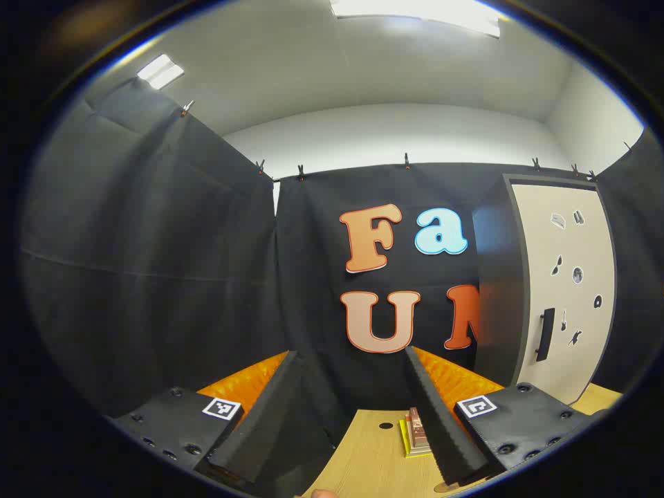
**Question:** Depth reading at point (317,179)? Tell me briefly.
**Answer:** Somewhere near 112.6 centimeters.

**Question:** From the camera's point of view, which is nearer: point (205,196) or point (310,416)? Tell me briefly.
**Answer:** That would be point (205,196).

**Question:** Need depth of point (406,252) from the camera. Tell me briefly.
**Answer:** That's 89.7 centimeters.

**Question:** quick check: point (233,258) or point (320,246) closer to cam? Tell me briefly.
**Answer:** Going with point (233,258).

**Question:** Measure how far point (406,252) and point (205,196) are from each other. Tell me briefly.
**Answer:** Around 80.5 centimeters.

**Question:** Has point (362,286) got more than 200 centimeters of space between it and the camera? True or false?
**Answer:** False

